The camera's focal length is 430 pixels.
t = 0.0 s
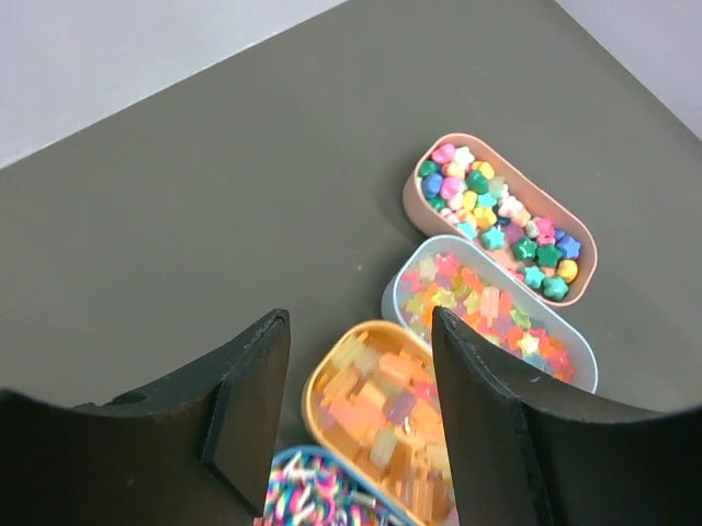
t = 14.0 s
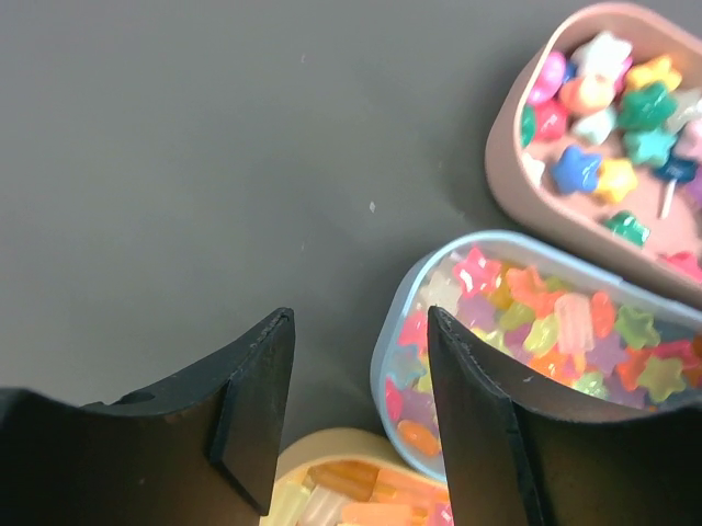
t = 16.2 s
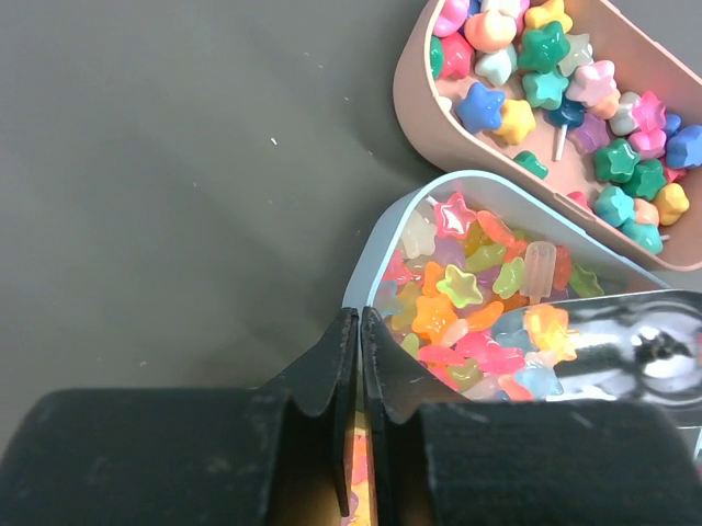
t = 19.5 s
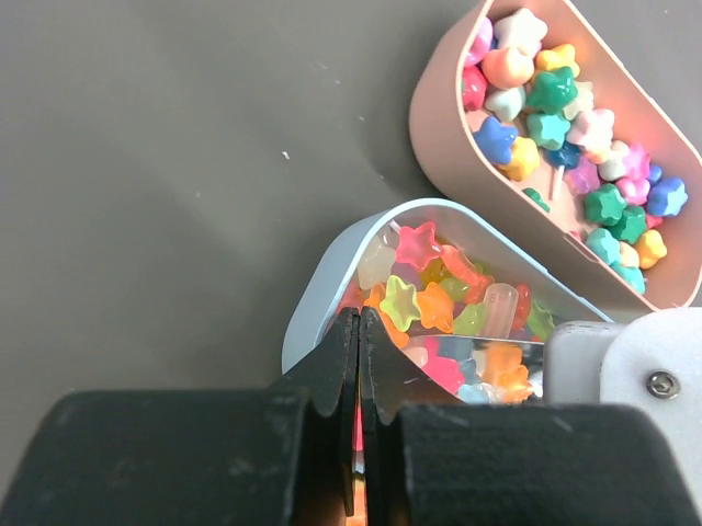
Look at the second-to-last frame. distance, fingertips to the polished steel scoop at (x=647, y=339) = 140 mm
